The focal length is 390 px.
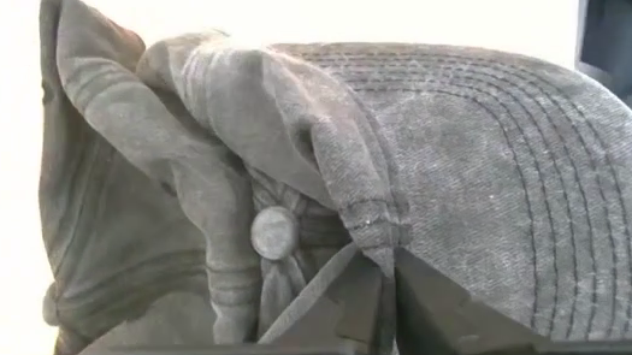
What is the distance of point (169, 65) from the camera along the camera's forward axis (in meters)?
0.12

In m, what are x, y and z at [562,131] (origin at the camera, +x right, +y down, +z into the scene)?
(0.071, -0.013, 0.107)

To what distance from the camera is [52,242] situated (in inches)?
5.49

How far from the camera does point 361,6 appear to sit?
0.641 feet

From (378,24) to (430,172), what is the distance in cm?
11.8

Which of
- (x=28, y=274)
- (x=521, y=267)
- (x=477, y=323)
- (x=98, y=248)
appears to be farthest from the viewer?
(x=28, y=274)

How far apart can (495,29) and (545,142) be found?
0.397 ft

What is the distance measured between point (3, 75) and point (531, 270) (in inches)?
8.84

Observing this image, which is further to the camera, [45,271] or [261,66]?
[45,271]

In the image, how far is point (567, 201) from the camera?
10.4 centimetres

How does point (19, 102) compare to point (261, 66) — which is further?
point (19, 102)

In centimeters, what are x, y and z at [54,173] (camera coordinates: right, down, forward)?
(-8.8, -0.1, 13.7)

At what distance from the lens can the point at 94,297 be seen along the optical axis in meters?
0.14

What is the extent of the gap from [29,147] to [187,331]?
115mm

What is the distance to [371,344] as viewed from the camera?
0.06 metres

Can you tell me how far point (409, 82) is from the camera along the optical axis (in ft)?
0.37

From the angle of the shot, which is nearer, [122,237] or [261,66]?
[261,66]

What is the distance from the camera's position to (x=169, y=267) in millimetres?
147

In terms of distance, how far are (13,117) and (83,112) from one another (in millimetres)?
86

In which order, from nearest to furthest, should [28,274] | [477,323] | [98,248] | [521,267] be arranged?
[477,323] < [521,267] < [98,248] < [28,274]

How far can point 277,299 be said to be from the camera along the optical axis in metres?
0.11

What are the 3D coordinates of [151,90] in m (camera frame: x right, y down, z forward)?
(-0.051, -0.027, 0.124)

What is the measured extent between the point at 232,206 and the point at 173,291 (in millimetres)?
57
